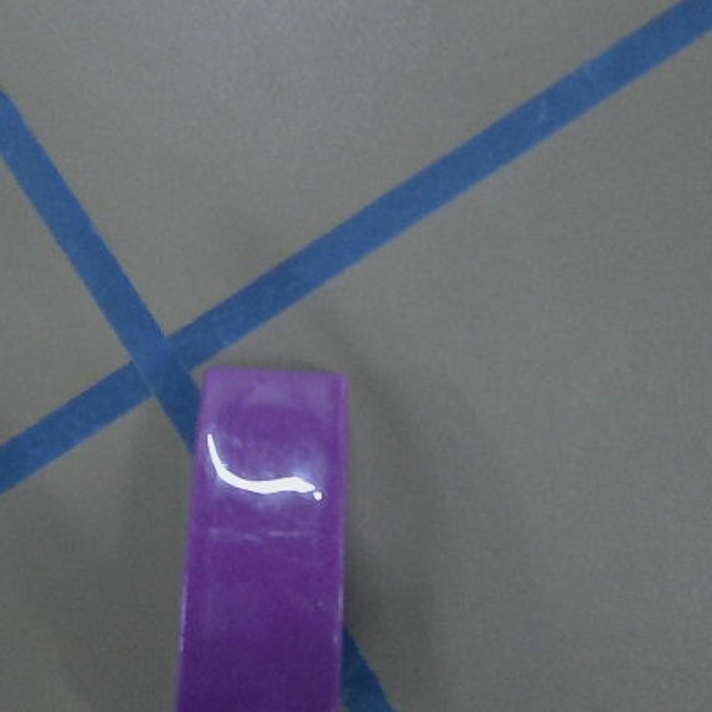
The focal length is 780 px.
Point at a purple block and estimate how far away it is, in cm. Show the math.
Location: (265, 570)
Opposite edges: (189, 539), (342, 545)
Span in the image = √((342 − 189)² + (545 − 539)²) = 153 px
Physical span ≈ 2.9 cm
Depth = focal length × physical span / span in the image = 780 × 2.9 / 153 = 14.8 cm
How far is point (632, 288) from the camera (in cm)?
18.2
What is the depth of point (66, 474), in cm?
18.9
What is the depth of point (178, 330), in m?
0.190
